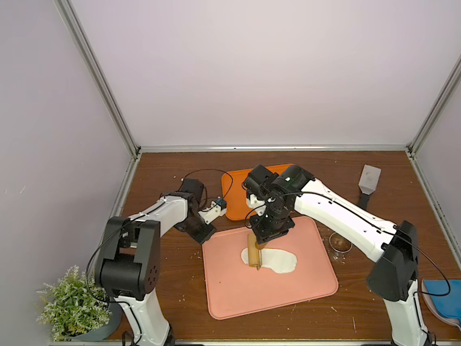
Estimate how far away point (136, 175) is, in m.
1.17
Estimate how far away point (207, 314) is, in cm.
81.4
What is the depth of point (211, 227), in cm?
88.1
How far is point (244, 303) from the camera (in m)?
0.84
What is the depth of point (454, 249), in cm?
99.3
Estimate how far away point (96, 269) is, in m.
0.51
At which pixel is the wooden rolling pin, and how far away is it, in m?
(253, 256), 0.858 m
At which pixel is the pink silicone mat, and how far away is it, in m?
(226, 273), 0.901 m
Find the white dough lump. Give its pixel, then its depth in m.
(283, 262), 0.910 m
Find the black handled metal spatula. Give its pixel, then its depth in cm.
(368, 183), 112.4 cm
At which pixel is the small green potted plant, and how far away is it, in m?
(72, 307), 0.674 m
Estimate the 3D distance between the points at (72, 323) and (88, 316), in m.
0.03
